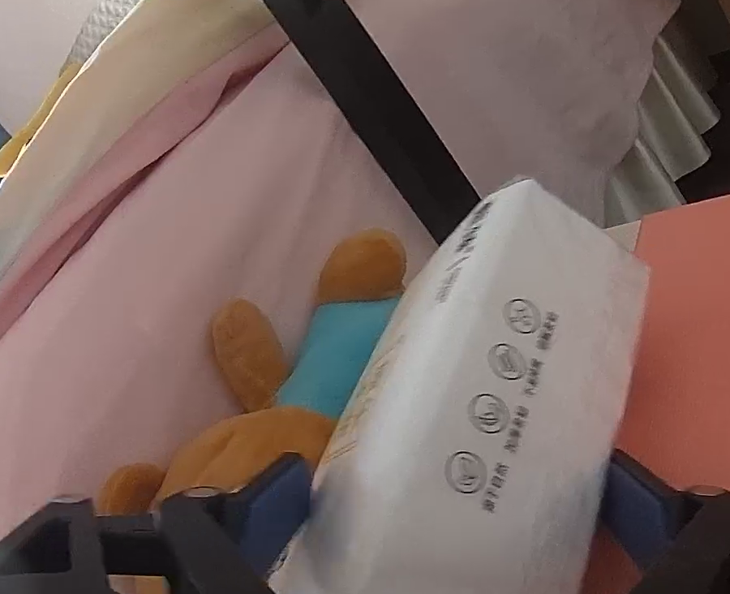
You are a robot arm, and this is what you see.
- Quick one: depth of the spot at 62,550?
- 7.9 centimetres
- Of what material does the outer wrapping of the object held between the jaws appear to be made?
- It appears to be made of thin, flexible plastic film.
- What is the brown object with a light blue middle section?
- A plush toy
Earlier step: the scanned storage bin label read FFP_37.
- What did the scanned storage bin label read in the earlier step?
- FFP_37
- Which has the lower depth value, the bear seen at 294,372 or the tissue pack seen at 497,388?
- the tissue pack
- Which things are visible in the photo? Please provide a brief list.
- Plush toy, white tissue pack, pink fabric, black strap, coral surface, gripper jaws
- Who's closer to the camera, the spot at 214,589 or the spot at 706,376?
- the spot at 214,589
